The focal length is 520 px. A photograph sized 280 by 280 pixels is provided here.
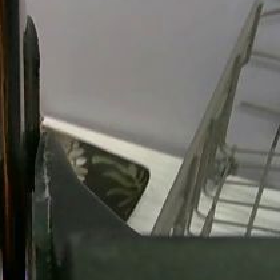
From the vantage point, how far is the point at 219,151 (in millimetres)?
630

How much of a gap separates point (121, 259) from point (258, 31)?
0.54m

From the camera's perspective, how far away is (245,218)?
59.2cm

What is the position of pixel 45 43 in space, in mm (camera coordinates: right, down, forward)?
(-117, -120, 638)

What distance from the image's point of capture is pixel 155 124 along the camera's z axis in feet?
2.17

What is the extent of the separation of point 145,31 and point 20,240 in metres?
0.49

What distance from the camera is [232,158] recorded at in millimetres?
625

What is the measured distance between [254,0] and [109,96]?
214 millimetres

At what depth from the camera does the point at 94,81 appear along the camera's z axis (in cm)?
65.2

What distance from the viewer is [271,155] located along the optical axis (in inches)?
24.40

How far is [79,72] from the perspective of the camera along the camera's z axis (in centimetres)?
65.1

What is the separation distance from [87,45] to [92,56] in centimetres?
1.5

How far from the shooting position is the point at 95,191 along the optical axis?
60.6 centimetres

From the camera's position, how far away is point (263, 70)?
0.57 meters

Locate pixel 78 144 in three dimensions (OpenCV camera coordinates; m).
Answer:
(-0.077, 0.006, 0.646)

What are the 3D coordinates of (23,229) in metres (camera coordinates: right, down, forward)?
(-0.027, 0.021, 0.120)

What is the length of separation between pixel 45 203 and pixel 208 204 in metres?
0.54
